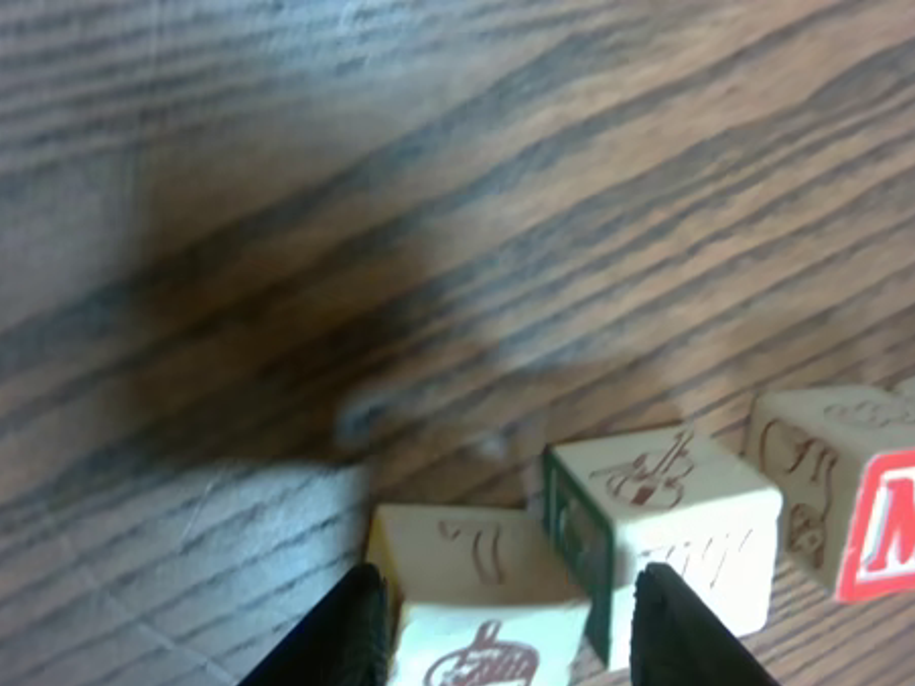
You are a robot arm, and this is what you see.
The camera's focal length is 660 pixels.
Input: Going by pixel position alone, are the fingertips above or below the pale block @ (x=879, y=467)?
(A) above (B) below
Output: (B) below
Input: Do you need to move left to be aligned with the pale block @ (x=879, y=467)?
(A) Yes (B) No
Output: (B) No
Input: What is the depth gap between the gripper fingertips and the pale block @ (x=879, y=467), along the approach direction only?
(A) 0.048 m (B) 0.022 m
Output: (B) 0.022 m
